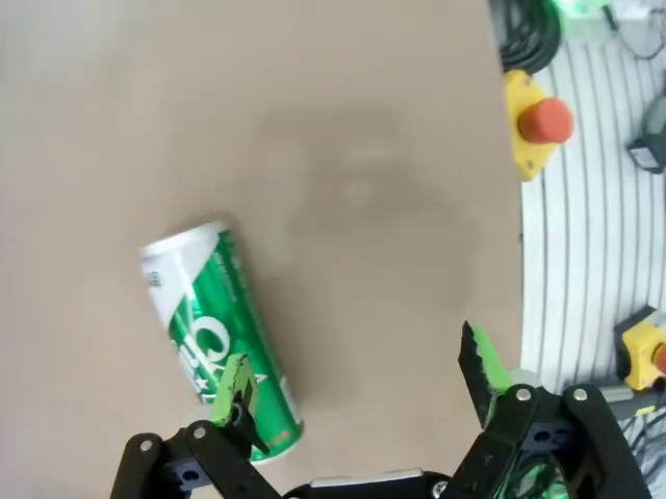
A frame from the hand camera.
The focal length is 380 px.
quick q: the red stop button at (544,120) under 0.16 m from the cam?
No
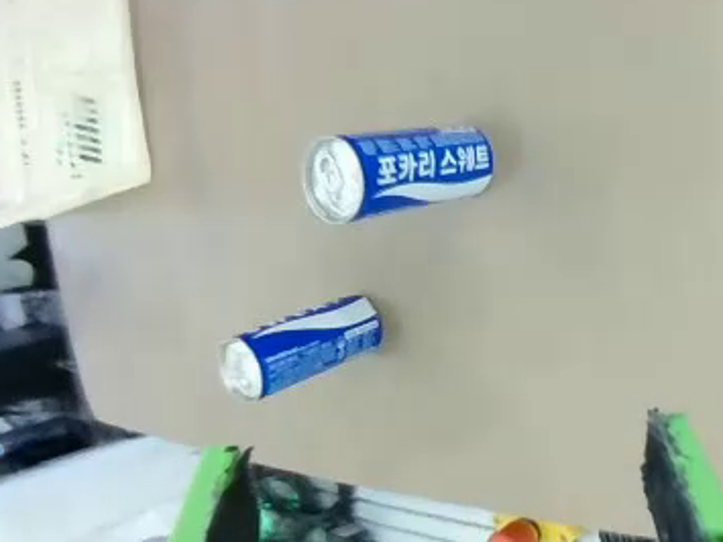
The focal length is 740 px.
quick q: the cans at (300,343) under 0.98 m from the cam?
Yes
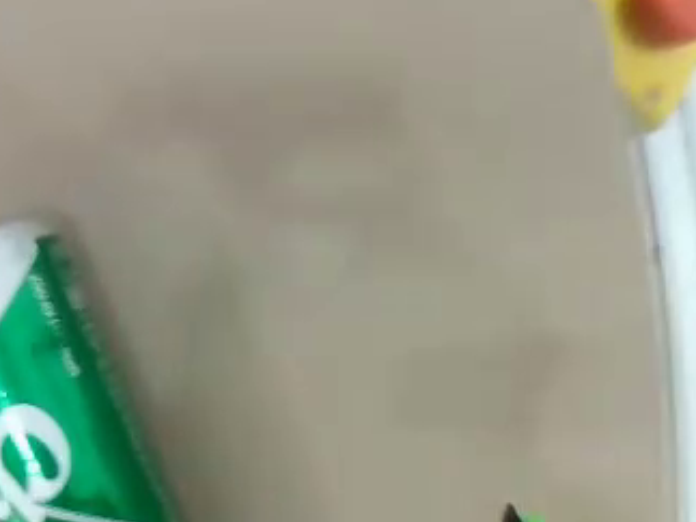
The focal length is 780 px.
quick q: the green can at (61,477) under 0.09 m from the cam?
No
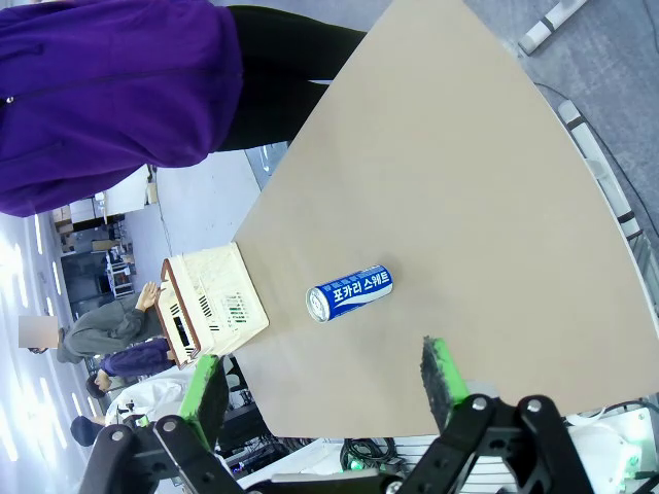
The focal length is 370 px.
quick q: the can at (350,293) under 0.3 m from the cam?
No
